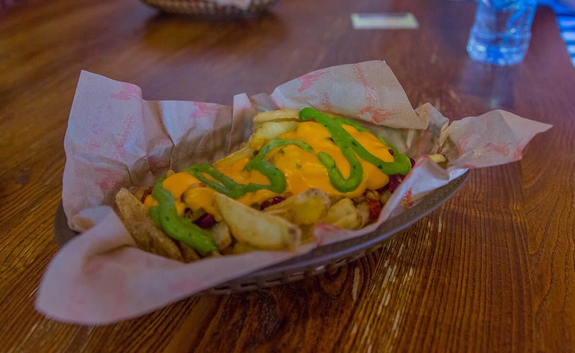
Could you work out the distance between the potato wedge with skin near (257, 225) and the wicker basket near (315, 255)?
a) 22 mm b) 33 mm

b)

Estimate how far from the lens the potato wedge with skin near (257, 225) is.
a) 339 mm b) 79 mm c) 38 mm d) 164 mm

a)

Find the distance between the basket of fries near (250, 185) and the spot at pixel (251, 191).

4 mm.

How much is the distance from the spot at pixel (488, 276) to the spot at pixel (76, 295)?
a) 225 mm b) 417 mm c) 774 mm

a)

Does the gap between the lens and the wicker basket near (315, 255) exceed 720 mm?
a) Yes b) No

b)

